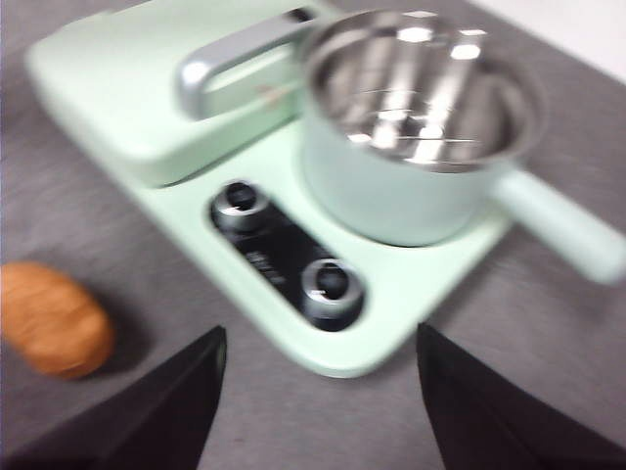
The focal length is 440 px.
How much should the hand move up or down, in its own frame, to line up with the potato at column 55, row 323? The gripper should go 3.0 in down.
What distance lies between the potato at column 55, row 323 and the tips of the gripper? About 8.6 in from the potato at column 55, row 323.
